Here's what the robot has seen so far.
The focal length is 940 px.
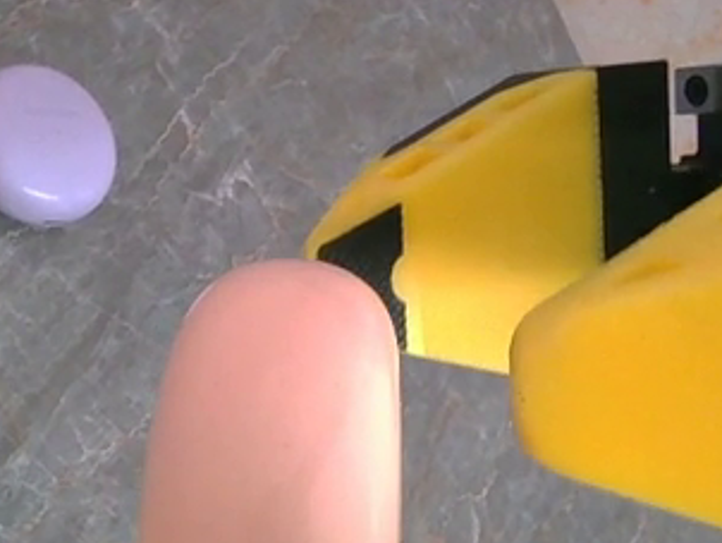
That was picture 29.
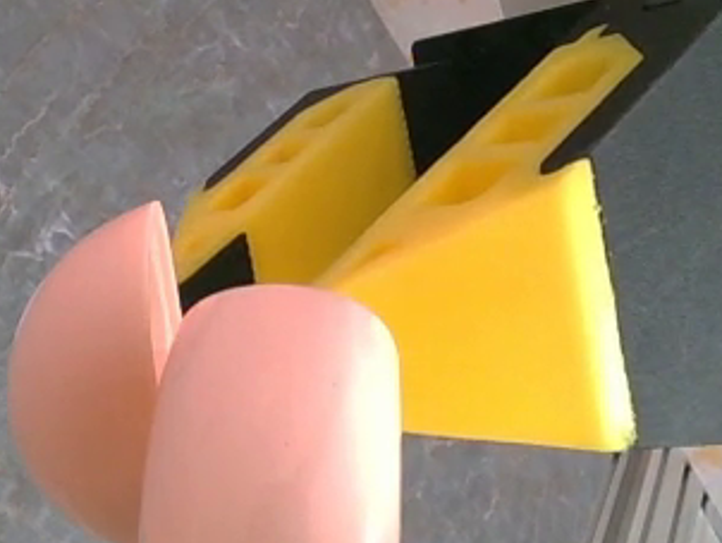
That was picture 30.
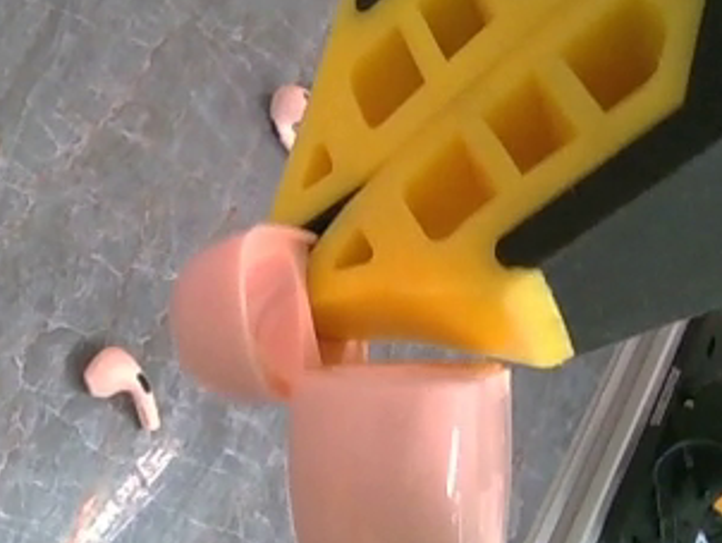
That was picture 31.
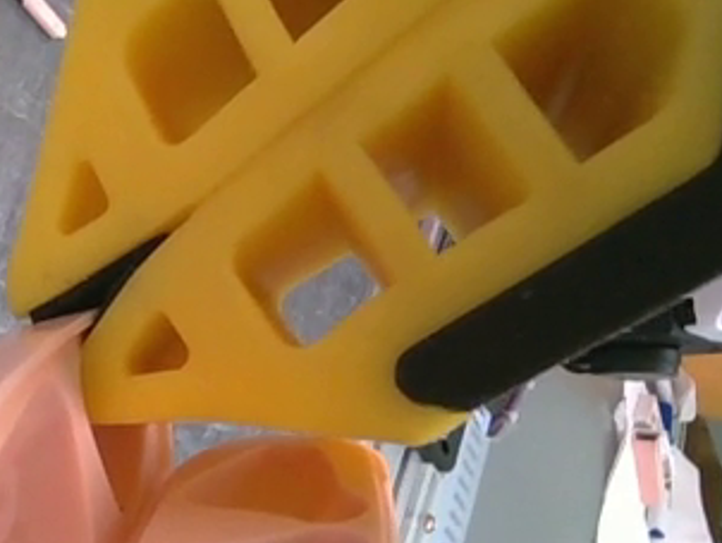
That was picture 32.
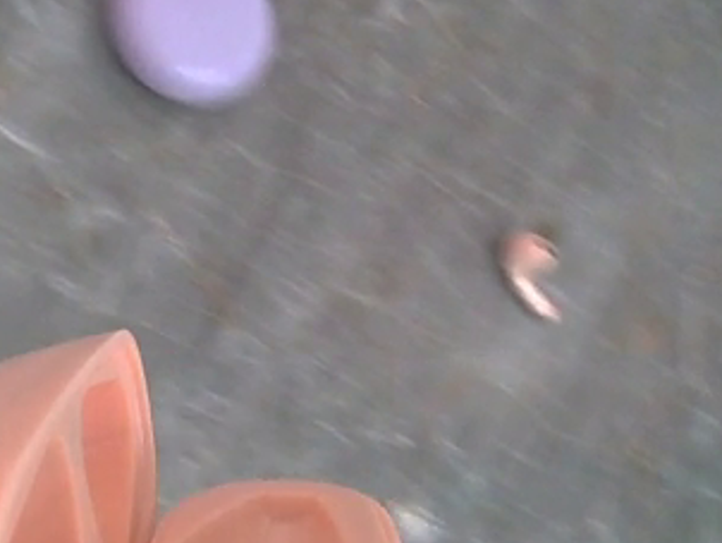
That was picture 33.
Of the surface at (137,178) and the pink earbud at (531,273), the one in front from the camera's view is the surface at (137,178).
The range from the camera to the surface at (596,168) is 381 mm.
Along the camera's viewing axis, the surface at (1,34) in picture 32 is 284 mm out.
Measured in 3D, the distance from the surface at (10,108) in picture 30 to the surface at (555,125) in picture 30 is 300 mm.
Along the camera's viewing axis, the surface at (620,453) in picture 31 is 517 mm out.
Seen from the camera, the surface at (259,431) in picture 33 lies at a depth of 279 mm.
